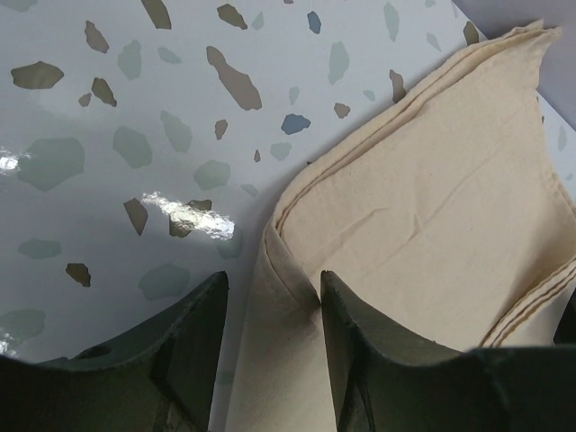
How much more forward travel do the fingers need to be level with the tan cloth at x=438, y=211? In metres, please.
approximately 0.069 m
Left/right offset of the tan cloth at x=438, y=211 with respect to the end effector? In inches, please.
3.9 in right
